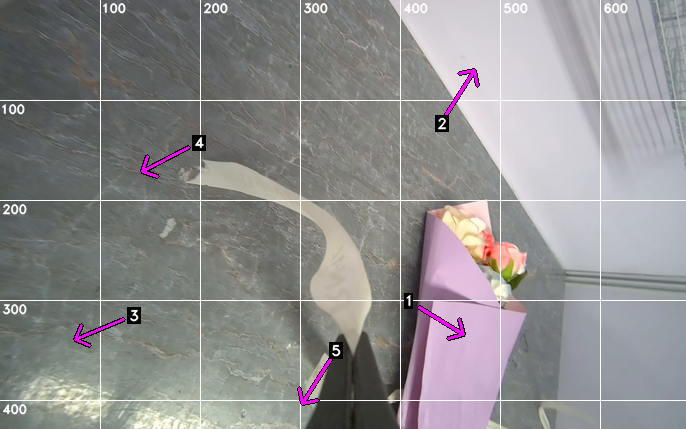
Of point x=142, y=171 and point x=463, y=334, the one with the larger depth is point x=463, y=334.
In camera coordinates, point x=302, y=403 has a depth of 26 cm.
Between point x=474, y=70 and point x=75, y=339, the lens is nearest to point x=75, y=339.
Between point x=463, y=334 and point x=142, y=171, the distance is 42 cm.
